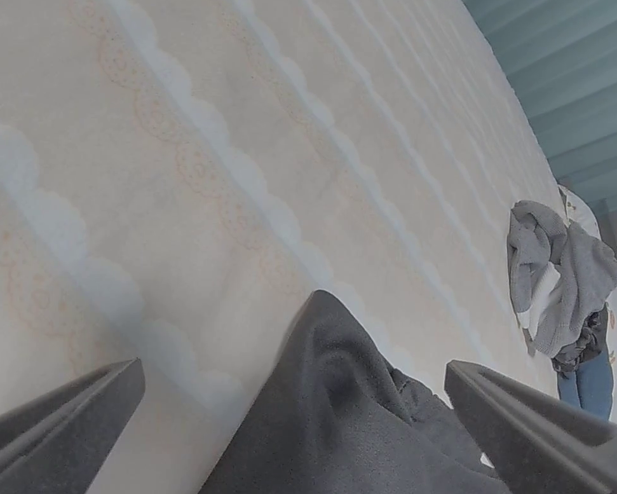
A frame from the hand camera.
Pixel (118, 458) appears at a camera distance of 8.9 cm.
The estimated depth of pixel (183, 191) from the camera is 12.4 cm.
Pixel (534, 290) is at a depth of 38.5 cm.
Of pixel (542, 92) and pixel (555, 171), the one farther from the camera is pixel (555, 171).
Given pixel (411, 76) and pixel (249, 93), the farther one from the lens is pixel (411, 76).
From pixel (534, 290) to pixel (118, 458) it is 46.2 cm.
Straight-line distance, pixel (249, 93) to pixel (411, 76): 22.0 cm.
